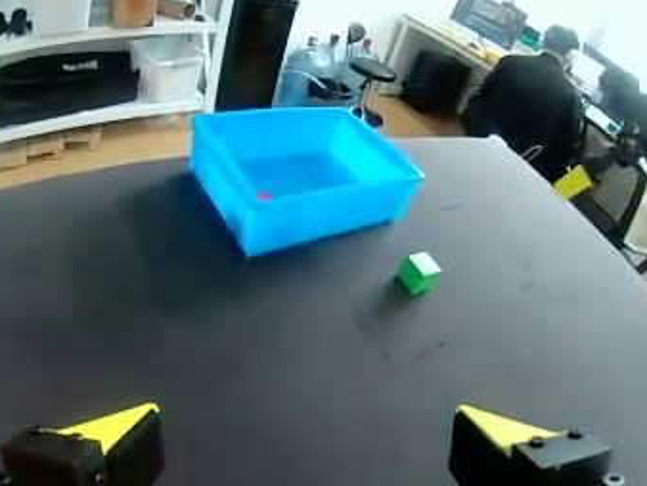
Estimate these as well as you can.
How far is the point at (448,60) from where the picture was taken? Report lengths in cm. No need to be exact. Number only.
271
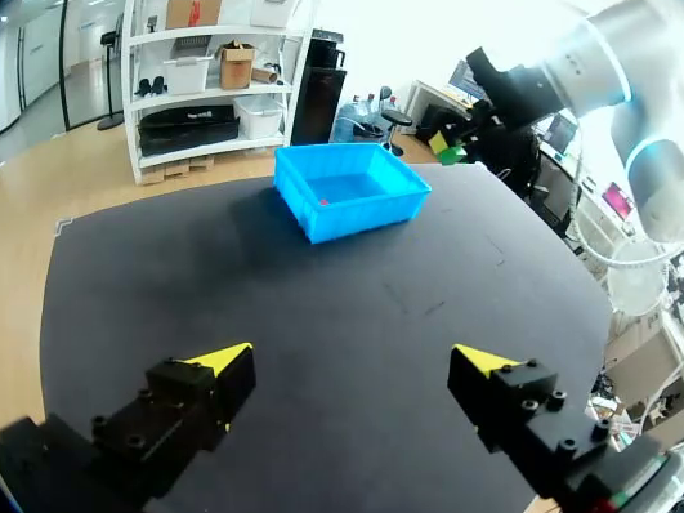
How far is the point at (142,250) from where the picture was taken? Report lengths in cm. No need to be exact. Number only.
31
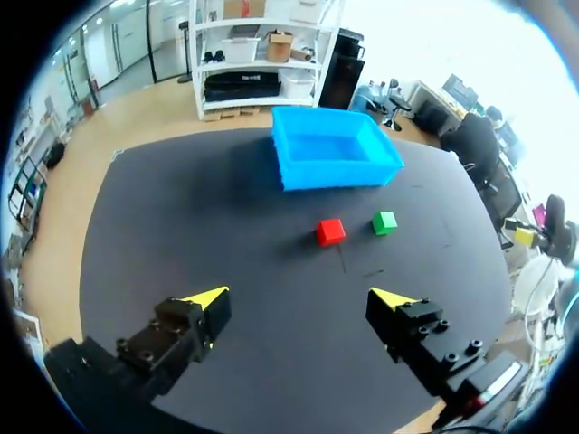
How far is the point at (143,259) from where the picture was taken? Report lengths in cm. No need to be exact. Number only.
22
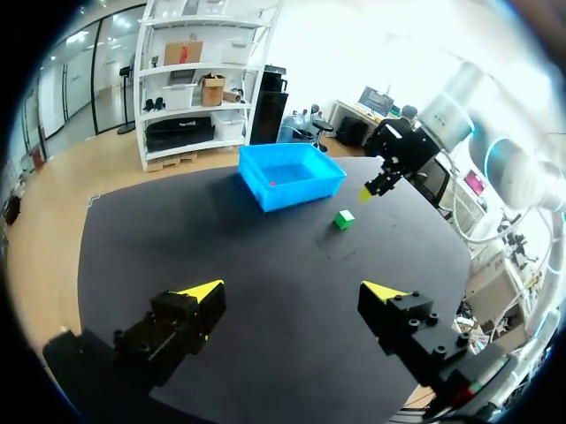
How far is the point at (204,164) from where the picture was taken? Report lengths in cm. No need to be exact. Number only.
161
